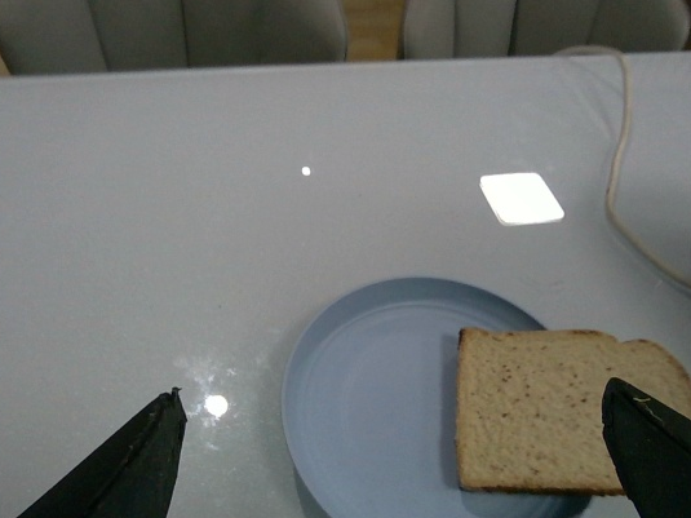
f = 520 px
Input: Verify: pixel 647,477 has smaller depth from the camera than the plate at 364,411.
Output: Yes.
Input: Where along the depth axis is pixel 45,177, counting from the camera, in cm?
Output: 49.1 cm.
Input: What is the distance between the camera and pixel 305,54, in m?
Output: 0.762 m.
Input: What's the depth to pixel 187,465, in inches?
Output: 11.9 in.
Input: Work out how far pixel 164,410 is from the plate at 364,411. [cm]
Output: 25.8 cm.
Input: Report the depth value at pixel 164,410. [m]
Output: 0.090 m.
